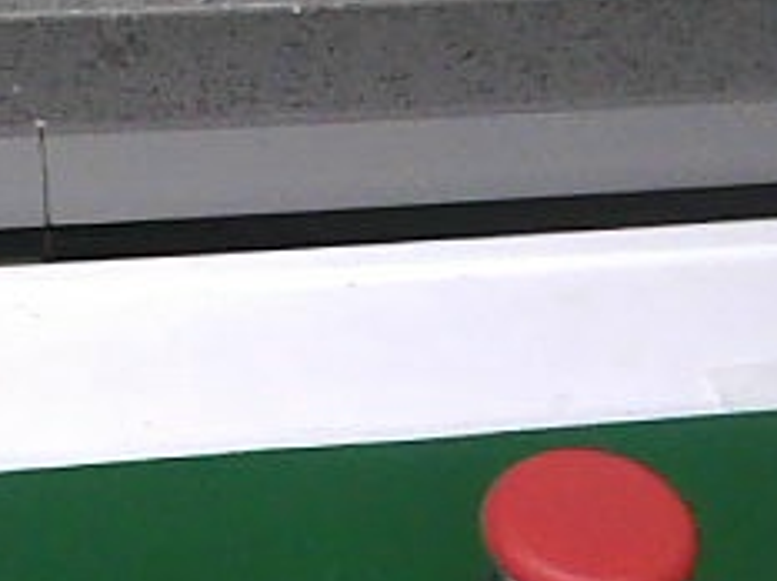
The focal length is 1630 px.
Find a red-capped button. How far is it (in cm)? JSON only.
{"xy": [591, 532], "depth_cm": 29.2}
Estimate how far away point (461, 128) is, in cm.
54.7
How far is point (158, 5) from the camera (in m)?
0.493
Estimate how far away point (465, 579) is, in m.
0.379
